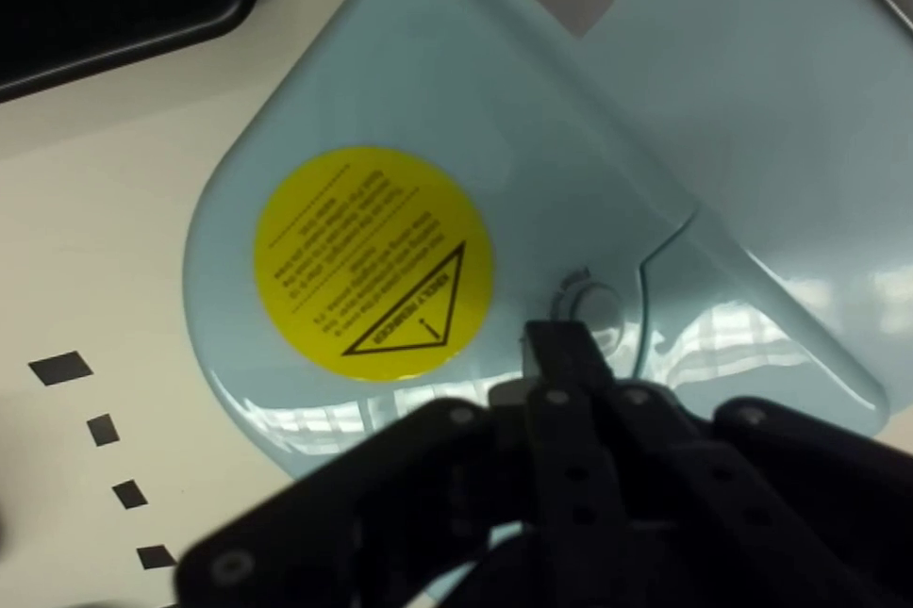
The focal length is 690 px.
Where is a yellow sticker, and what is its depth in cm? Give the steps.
Position in the image: (373, 250)
Opposite edges: (255, 263), (491, 263)
Size in pixels = 491 − 255 = 236 px
Actual size ≈ 6.4 cm
Depth = focal length × actual size ÷ size in pixels = 690 × 6.4 ÷ 236 = 18.7 cm
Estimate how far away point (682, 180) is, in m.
0.171
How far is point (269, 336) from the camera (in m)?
0.194
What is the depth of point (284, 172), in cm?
17.9
